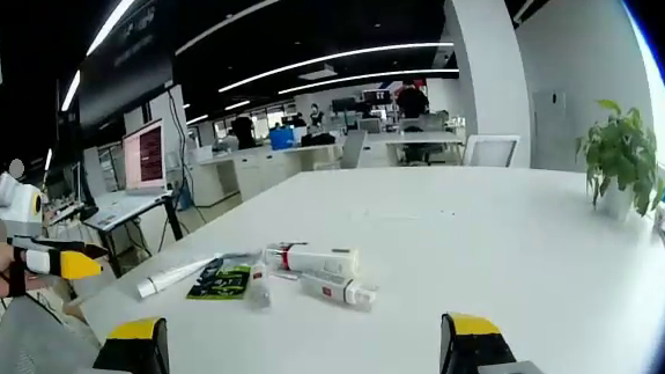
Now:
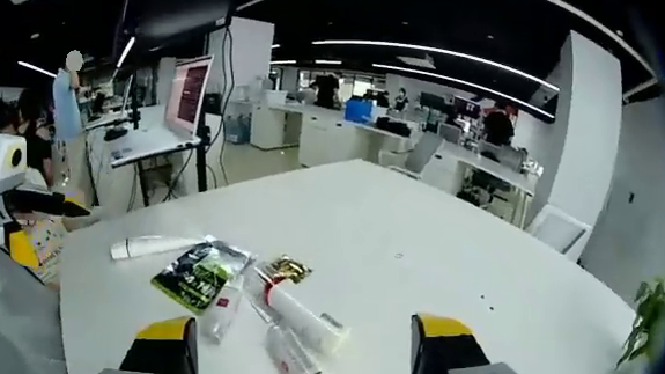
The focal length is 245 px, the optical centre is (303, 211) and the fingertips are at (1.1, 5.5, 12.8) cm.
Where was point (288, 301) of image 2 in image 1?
[304, 256]
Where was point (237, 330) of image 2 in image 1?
[275, 293]
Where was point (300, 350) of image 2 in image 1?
[329, 275]
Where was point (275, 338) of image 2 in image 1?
[308, 281]
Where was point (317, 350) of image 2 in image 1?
[340, 278]
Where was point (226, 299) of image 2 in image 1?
[259, 273]
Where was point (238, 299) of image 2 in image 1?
[266, 274]
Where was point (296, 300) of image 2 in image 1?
[309, 252]
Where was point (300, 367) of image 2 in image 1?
[336, 282]
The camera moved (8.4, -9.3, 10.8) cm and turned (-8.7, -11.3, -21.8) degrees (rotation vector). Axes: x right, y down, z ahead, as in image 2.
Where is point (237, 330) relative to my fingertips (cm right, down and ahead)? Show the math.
In image 1: (275, 293)
Lens distortion: too large to triangulate
Depth ≈ 28.7 cm
Right of the camera ≈ -8.6 cm
Down from the camera ≈ 15.7 cm
From the fingertips = (right, down, depth) - fingertips = (-8.6, 15.7, 28.7) - (1.1, 5.5, 12.8) = (-9.7, 10.2, 15.9) cm
Between the fingers? no
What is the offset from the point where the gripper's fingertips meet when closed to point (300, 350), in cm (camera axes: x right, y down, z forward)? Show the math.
In image 1: (329, 275)
Lens distortion: too large to triangulate
Depth ≈ 24.5 cm
Right of the camera ≈ -0.3 cm
Down from the camera ≈ 15.7 cm
From the fingertips = (right, down, depth) - fingertips = (-0.3, 15.7, 24.5) - (1.1, 5.5, 12.8) = (-1.4, 10.2, 11.7) cm
Between the fingers? no
